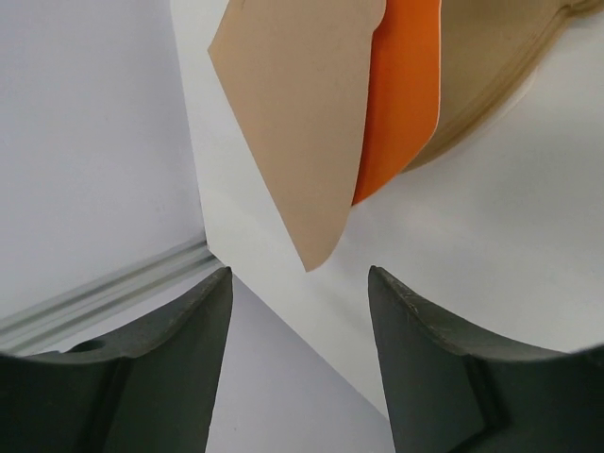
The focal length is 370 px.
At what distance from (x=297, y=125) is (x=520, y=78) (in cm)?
7.5

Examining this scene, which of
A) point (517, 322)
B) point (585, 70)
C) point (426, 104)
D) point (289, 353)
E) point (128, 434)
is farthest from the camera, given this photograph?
point (289, 353)

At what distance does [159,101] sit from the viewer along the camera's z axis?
1.147ft

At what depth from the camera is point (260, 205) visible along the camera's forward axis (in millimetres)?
302

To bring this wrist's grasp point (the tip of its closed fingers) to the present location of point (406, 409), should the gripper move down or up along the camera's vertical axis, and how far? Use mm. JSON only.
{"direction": "down", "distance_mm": 32}

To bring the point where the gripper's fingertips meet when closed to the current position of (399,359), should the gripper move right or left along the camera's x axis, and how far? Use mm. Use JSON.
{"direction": "right", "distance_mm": 30}

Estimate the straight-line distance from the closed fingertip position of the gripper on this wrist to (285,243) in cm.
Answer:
14.4

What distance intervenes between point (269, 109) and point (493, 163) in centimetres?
9.1

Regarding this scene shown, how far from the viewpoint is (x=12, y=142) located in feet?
0.95

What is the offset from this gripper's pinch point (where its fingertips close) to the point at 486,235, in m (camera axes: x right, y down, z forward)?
(0.080, -0.015, 0.008)

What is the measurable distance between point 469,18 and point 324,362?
12.35 inches

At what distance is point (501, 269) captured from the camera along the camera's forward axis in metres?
0.16

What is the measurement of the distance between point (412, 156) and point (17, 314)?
41.4 centimetres

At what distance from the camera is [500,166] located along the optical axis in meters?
0.14

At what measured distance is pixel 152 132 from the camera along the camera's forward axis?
0.36 metres

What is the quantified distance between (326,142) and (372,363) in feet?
0.63

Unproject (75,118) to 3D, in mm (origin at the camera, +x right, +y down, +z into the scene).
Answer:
(-194, -94, 309)

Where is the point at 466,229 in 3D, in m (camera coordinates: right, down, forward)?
(0.072, 0.000, 0.164)

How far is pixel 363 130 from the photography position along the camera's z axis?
10.6 centimetres

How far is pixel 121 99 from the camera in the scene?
32.6cm

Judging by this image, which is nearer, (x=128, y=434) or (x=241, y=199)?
(x=128, y=434)

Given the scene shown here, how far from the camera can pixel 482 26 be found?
113 millimetres

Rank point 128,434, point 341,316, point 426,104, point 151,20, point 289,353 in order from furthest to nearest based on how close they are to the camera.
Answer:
1. point 289,353
2. point 151,20
3. point 341,316
4. point 426,104
5. point 128,434

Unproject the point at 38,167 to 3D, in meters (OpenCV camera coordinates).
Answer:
(-0.225, -0.052, 0.308)

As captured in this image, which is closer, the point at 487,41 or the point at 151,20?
the point at 487,41

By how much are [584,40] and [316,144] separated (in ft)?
0.28
